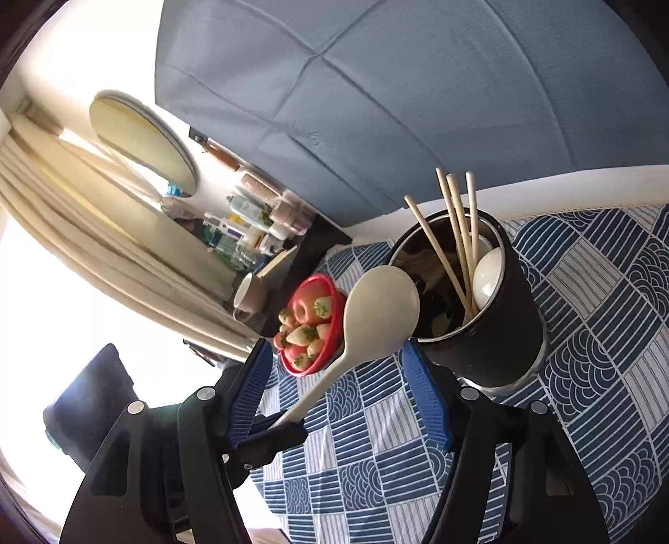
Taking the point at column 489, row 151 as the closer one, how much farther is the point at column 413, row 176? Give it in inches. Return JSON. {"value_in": 5}
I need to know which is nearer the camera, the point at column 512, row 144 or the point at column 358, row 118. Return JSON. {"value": "point at column 512, row 144"}
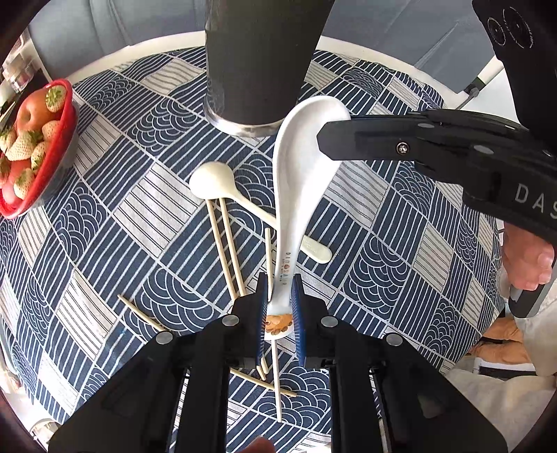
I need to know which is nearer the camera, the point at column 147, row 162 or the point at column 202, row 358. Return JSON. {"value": "point at column 202, row 358"}
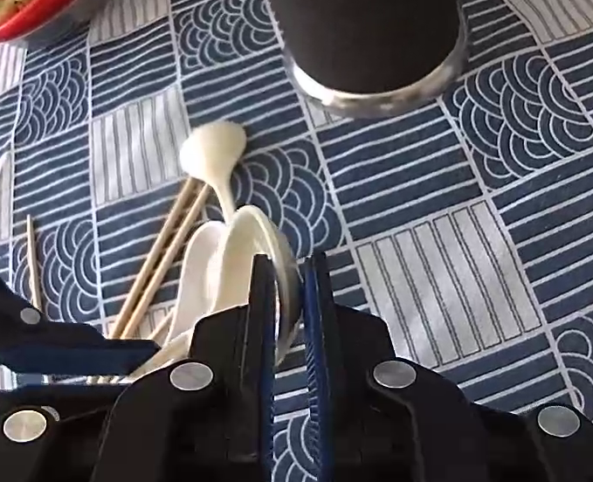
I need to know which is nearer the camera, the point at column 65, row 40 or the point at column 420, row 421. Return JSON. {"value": "point at column 420, row 421"}
